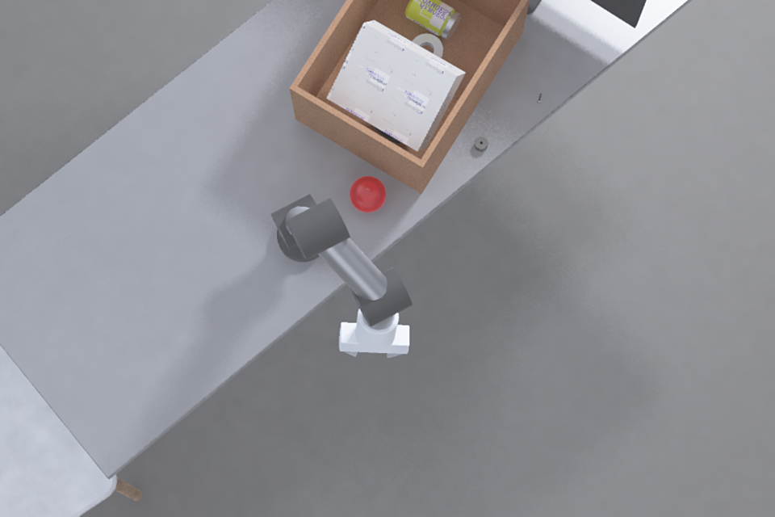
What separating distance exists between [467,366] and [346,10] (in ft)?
4.099

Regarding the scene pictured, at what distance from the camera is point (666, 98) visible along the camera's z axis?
15.530 ft

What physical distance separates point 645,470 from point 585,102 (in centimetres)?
93.2

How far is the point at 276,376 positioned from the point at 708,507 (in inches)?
43.03

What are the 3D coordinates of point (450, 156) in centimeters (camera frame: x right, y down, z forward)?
(12.8, -20.7, 380.5)

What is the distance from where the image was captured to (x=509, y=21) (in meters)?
3.630

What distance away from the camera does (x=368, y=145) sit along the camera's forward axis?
3.660 meters

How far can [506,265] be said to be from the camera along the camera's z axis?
4.651 metres

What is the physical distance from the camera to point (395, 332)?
3434 millimetres

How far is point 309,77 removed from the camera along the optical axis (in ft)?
12.030

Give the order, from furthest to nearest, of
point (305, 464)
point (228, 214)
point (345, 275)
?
1. point (305, 464)
2. point (228, 214)
3. point (345, 275)

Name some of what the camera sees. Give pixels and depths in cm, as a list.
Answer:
- box (395, 85): 362.3 cm
- gear (481, 144): 380.9 cm

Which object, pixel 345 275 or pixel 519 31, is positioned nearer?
pixel 345 275

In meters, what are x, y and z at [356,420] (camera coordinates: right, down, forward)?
(-0.076, 0.394, 4.577)

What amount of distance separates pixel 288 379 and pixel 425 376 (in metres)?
0.334

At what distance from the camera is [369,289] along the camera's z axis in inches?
129.65

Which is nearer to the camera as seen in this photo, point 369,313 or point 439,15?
point 369,313

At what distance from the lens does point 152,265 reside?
12.348 ft
